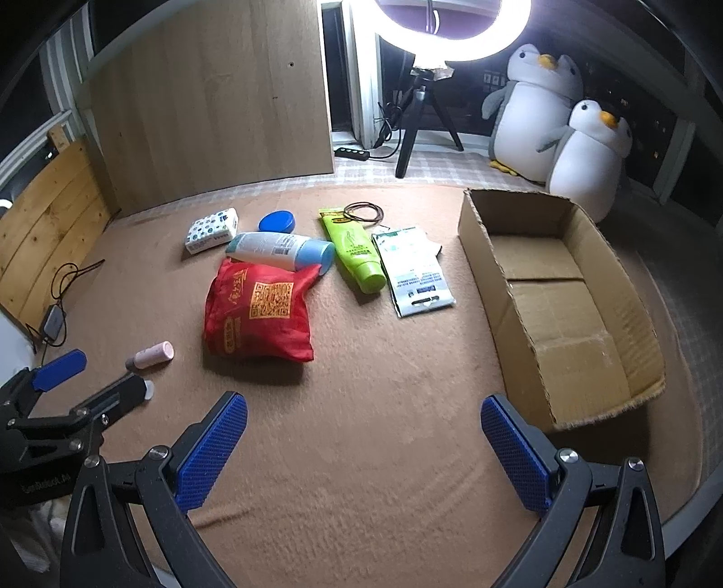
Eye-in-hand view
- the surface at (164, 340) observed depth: 27 cm
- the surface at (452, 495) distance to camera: 17 cm
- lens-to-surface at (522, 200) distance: 28 cm
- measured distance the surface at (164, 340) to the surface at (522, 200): 46 cm
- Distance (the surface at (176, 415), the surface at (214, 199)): 38 cm
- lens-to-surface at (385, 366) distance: 24 cm
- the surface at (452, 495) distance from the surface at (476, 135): 62 cm
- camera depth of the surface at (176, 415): 22 cm
